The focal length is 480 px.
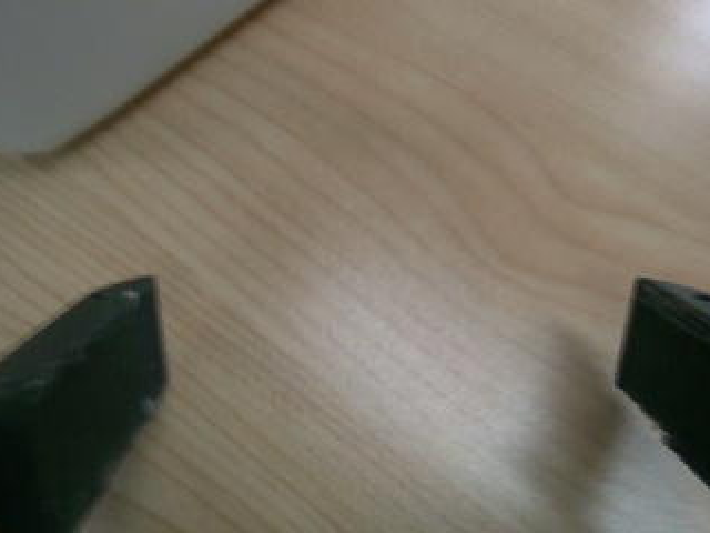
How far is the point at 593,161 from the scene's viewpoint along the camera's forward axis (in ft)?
0.422

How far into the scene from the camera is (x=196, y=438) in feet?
0.310

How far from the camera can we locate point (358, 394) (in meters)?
0.100

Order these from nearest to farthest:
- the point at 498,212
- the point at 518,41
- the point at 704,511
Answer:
1. the point at 704,511
2. the point at 498,212
3. the point at 518,41

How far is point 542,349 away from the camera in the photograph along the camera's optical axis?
0.346 feet

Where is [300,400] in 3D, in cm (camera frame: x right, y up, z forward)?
(-1.1, -2.7, 9.9)

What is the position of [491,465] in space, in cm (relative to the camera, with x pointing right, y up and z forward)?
(2.7, -3.9, 9.5)

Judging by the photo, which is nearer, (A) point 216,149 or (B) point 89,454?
(B) point 89,454

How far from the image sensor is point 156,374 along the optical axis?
0.278ft

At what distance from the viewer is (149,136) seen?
4.96 inches

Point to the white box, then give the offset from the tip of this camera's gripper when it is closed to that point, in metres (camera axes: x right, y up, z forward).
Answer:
(45,61), offset (-0.075, 0.051, -0.009)

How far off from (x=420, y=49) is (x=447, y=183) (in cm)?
4.9

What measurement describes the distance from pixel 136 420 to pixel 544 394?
78 mm

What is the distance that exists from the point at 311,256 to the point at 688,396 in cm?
7.6

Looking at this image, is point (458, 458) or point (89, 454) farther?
point (458, 458)

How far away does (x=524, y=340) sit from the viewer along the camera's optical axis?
0.106 m

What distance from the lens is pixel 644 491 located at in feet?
0.308

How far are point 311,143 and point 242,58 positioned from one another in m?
0.037
